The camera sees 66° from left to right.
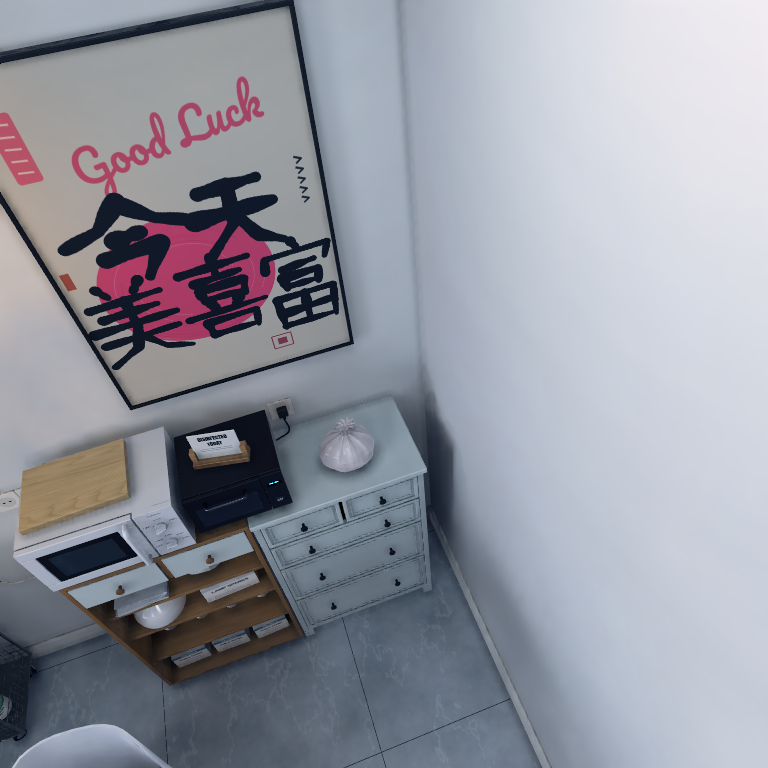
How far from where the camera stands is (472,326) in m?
1.489

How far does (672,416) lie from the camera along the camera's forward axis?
0.808 m

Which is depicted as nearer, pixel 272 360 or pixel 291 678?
pixel 272 360

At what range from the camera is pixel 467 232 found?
1331mm

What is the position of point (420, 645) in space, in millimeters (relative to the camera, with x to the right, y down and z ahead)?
(156, 1115, 2503)

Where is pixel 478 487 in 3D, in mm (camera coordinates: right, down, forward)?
(306, 336, 1902)

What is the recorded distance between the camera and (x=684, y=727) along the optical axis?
1.044 meters

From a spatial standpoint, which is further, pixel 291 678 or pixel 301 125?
pixel 291 678

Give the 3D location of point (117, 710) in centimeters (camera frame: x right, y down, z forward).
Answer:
(-110.6, 135.5, 243.6)

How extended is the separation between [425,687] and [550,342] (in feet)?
6.062

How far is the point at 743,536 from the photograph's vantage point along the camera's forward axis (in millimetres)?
742

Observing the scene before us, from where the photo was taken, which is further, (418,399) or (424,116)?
(418,399)

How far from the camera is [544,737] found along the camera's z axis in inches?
80.99

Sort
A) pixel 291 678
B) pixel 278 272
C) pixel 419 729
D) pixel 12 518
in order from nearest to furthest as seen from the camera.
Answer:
1. pixel 278 272
2. pixel 12 518
3. pixel 419 729
4. pixel 291 678

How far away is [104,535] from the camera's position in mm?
1651

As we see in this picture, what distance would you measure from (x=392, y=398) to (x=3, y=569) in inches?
61.72

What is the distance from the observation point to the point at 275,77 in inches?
51.36

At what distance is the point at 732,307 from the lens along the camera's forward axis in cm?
64.6

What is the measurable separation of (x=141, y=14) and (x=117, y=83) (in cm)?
14.1

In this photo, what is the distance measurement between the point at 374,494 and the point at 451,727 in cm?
105.3

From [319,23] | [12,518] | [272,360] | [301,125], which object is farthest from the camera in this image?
[12,518]

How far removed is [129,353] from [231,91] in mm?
777

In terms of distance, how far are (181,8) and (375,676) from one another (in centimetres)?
236.4
